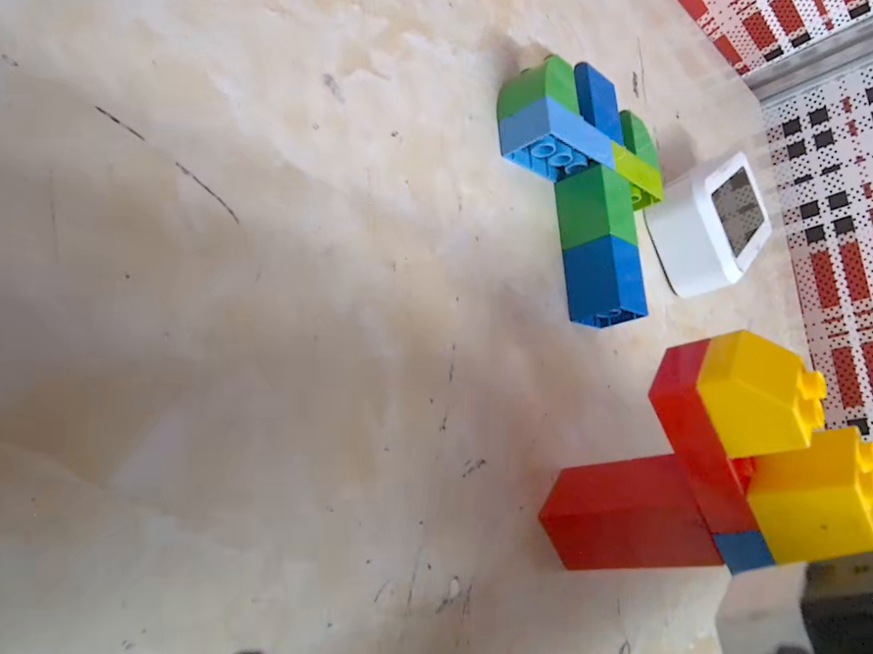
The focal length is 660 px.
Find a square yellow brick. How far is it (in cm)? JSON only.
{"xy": [757, 389], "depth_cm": 22.6}
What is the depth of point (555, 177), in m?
0.380
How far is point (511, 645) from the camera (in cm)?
26.9
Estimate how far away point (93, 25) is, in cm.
19.0
